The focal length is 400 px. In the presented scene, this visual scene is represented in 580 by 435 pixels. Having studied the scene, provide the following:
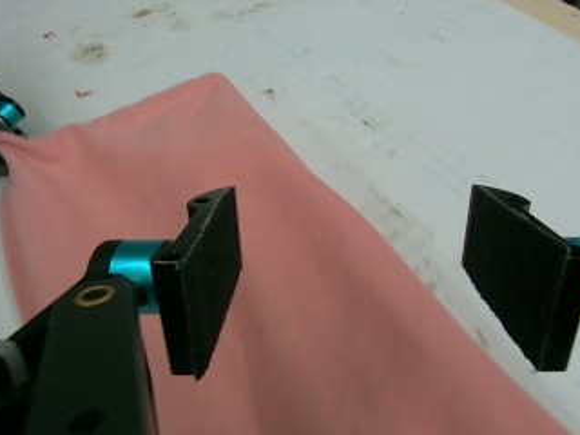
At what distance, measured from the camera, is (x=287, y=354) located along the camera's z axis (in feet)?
0.573

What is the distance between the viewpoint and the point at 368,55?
1.014ft

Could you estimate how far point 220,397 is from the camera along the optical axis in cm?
16.7

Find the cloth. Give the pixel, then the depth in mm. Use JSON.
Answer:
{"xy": [292, 309], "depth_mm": 187}

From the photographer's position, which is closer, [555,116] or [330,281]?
[330,281]

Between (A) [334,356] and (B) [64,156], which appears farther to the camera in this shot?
(B) [64,156]

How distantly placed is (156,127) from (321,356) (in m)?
0.184

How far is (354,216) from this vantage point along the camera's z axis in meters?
0.215

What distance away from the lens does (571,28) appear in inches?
13.88

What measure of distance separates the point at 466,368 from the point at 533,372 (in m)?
0.033

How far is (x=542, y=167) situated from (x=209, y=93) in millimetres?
227

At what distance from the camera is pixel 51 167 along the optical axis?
25.1 cm

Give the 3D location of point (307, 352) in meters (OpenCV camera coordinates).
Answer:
(0.008, 0.060, 0.174)

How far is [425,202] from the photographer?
0.223m

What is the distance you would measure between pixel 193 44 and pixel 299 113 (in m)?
0.125

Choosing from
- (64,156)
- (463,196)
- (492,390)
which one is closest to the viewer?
(492,390)

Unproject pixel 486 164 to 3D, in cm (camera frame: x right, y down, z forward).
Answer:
(12.3, -3.3, 23.8)

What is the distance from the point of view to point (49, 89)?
30.2 centimetres
